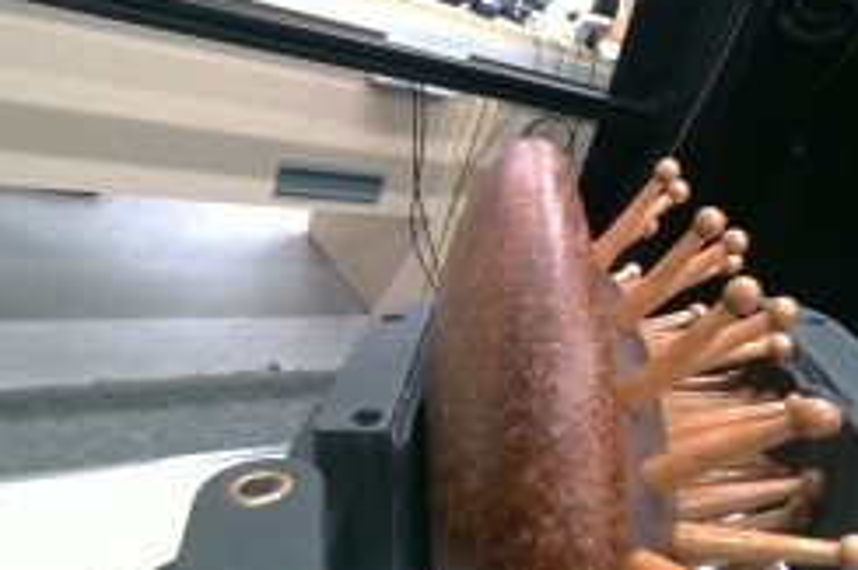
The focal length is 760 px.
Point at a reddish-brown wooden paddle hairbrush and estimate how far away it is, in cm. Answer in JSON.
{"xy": [614, 501], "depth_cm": 6.7}
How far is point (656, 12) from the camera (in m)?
1.26
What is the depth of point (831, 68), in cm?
130.0
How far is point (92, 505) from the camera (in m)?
0.34
